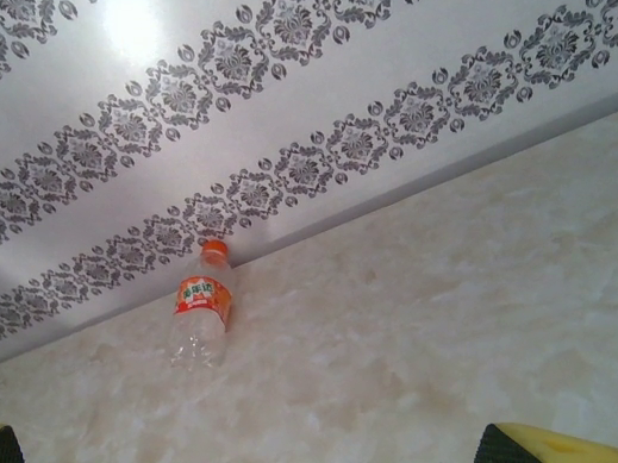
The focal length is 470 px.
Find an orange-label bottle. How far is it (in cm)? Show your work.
Pixel: (201, 292)
Edges: (177, 292), (230, 303)
Apparent size = √((230 − 177)² + (303 − 292)²) = 54 px
Physical size ≈ 5.6 cm
Depth = focal length × physical size ÷ apparent size = 470 × 5.6 ÷ 54 = 48.7 cm
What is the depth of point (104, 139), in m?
0.463
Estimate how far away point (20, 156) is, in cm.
47.9
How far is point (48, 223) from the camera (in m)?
0.546
